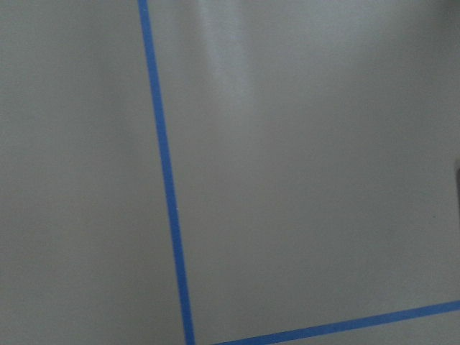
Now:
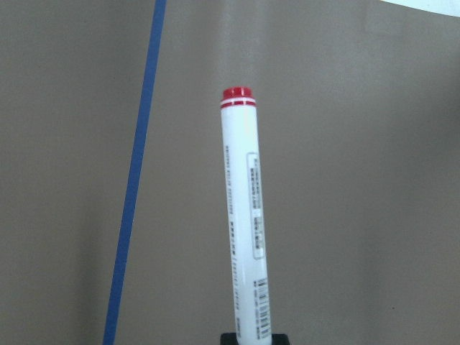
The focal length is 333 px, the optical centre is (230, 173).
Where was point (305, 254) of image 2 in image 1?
[312, 201]
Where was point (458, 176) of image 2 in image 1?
[439, 85]
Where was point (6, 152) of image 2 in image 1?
[26, 190]
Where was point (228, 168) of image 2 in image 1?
moved
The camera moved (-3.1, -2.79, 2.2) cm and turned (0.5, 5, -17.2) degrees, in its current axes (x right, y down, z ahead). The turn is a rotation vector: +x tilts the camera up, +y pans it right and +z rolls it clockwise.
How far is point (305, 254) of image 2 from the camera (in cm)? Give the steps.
In image 1: (312, 201)
Lens distortion: small
Without the rotation = (312, 201) rotated by (-0.5, -5, 17.2) degrees = (270, 222)
Disparity in x = 270 - 305 = -35 px
Pixels from centre = 270 - 230 = 40 px
Depth = (focal length * move right - pixels from centre * move ahead) / disparity = (333 * (-3.1) - 40 * 2.2) / (-35) = (-1032.3 - 88) / (-35) = -1120.3 / (-35) = 32.0 cm
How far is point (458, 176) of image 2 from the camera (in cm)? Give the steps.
In image 1: (439, 85)
Lens distortion: small
Without the rotation = (439, 85) rotated by (-0.5, -5, 17.2) degrees = (416, 151)
Disparity in x = 416 - 458 = -42 px
Pixels from centre = 416 - 230 = 186 px
Depth = (focal length * move right - pixels from centre * move ahead) / disparity = (333 * (-3.1) - 186 * 2.2) / (-42) = (-1032.3 - 409.2) / (-42) = -1441.5 / (-42) = 34.3 cm
